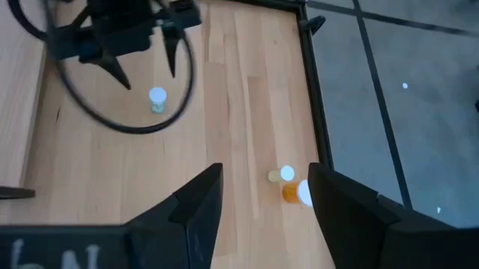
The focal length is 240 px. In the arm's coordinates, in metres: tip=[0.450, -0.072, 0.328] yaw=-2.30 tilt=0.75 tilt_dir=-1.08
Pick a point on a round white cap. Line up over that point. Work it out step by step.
Round white cap: at (287, 169)
Spot straight below the gripper: (184, 206)
Error right in the picture ≈ 0.163 m
Error up in the picture ≈ 0.062 m
Picture right, in the arm's axes = (cos(yaw), sin(yaw)) = (cos(-2.30), sin(-2.30)) = (-0.666, -0.746)
Picture up, in the arm's axes = (-sin(yaw), cos(yaw)) = (0.746, -0.666)
Move = error right × picture right + error up × picture up = 0.163 × (-0.666, -0.746) + 0.062 × (0.746, -0.666) = (-0.062, -0.163) m
Target = tip + move = (0.450, -0.072) + (-0.062, -0.163) = (0.388, -0.235) m
Distance to move = √((-0.062)² + (-0.163)²) = 0.174 m
Lined up already (within 0.02 m)? 0.174 ≥ 0.02, so no
